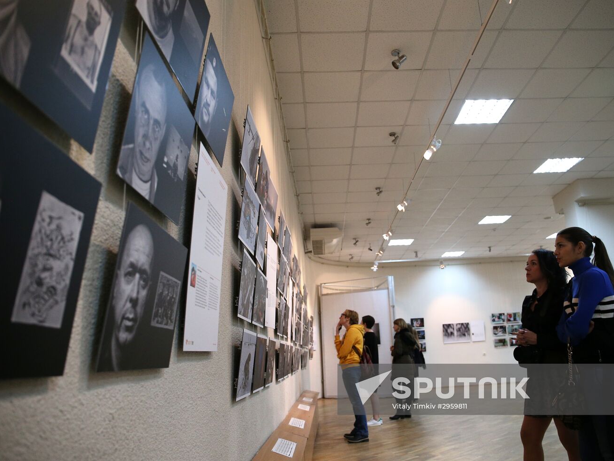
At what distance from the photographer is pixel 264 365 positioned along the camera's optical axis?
279 centimetres

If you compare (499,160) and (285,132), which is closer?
(285,132)

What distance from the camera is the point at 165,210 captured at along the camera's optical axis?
3.78ft

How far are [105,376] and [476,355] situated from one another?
15730 millimetres

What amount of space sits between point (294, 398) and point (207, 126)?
16.0ft

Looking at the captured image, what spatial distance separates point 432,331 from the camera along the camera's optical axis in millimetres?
14930

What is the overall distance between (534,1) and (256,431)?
4.25 meters

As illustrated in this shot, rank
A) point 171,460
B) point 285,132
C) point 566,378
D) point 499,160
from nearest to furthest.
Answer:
point 171,460 < point 566,378 < point 285,132 < point 499,160

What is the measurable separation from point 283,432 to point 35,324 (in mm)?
2981

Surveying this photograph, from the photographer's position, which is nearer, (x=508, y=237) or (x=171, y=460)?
(x=171, y=460)

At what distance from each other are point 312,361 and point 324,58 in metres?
9.26

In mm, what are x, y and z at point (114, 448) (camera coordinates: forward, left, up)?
(889, 400, -451)

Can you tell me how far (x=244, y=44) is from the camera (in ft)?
9.03

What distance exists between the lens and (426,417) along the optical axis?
7.08 metres

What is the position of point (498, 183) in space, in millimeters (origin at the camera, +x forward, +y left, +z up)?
(8035, -3643, 895)

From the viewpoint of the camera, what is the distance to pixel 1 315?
564 millimetres

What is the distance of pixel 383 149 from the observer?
21.3 feet

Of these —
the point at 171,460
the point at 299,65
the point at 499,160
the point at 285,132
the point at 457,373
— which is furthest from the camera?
the point at 457,373

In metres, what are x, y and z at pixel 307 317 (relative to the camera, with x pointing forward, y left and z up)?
(8.94, -0.02, -1.82)

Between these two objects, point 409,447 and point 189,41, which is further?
point 409,447

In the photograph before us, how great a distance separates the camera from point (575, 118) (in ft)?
19.1

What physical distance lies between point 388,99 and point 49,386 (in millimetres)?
5032

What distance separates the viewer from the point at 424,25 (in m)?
4.03
